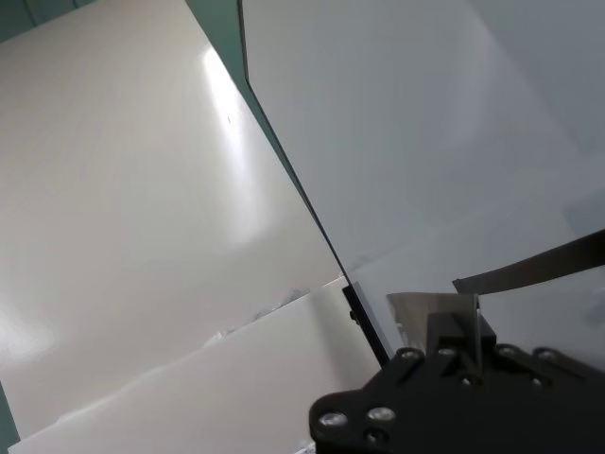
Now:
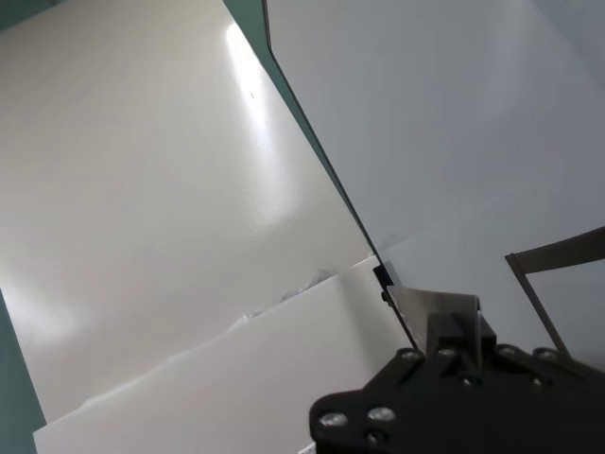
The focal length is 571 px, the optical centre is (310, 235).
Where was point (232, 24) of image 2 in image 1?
[209, 47]
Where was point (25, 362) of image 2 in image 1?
[0, 379]
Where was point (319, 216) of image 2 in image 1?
[292, 236]
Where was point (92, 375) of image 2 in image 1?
[66, 391]
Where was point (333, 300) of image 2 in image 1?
[304, 318]
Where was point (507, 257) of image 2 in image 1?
[454, 282]
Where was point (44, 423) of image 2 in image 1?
[18, 439]
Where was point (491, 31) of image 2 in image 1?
[435, 96]
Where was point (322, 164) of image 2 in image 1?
[296, 186]
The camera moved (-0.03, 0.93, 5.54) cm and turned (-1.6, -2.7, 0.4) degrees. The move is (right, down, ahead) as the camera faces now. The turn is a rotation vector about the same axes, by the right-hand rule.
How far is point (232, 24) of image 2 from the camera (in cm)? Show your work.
In image 1: (209, 47)
Lens distortion: small
With the camera's turn undone = (209, 47) rotated by (1.6, 2.7, -0.4) degrees = (234, 31)
Disparity in y = 31 − 24 = 7 px, too small to triangulate
Depth ≈ 165.2 cm
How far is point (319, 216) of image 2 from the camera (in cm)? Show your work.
In image 1: (292, 236)
Lens distortion: small
With the camera's turn undone = (292, 236) rotated by (1.6, 2.7, -0.4) degrees = (319, 220)
Disparity in y = 220 − 216 = 4 px, too small to triangulate
Depth ≈ 142.1 cm
